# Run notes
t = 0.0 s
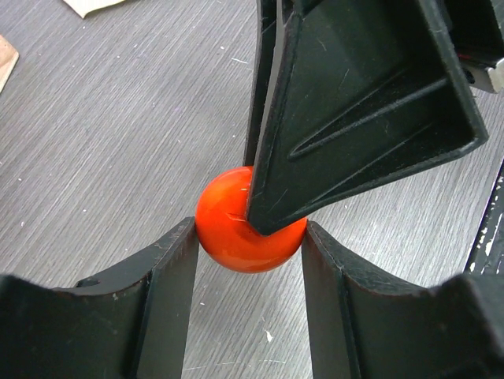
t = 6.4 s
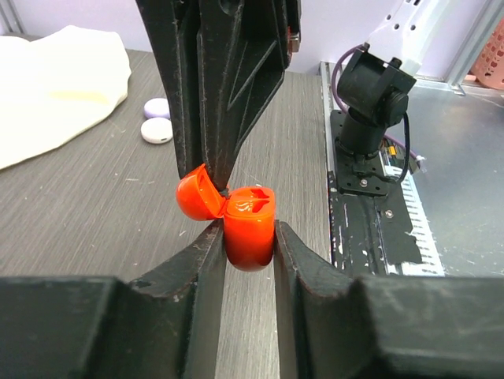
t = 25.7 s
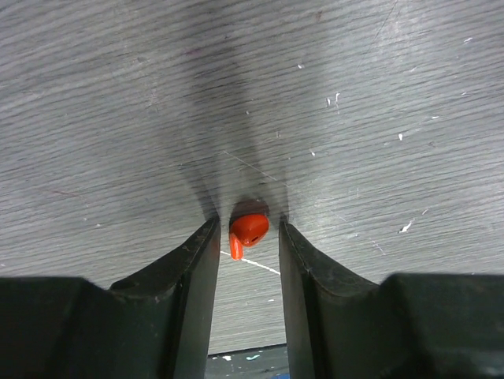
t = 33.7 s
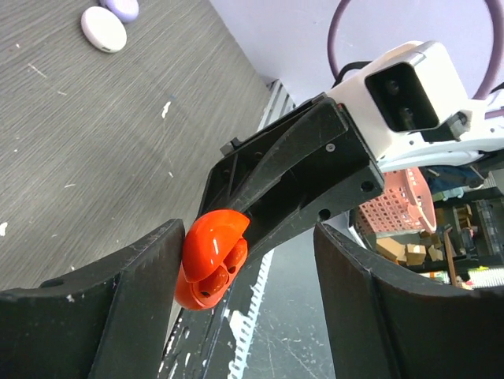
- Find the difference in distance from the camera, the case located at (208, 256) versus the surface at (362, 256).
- The gap is 4 cm.
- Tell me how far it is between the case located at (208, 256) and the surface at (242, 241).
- Just about 3 cm.
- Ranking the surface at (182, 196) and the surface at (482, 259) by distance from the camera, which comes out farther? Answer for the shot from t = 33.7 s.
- The surface at (482, 259) is deeper.
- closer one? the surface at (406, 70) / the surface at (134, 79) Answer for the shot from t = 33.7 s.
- The surface at (406, 70), I think.
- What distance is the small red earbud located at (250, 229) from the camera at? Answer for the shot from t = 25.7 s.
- Maybe 14 cm.
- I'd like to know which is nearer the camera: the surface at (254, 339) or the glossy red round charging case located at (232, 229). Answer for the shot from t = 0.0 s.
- That's the glossy red round charging case located at (232, 229).
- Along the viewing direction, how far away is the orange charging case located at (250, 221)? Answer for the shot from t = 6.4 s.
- Maybe 12 cm.
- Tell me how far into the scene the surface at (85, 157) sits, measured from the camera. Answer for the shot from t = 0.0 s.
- The camera is 28 cm from the surface at (85, 157).
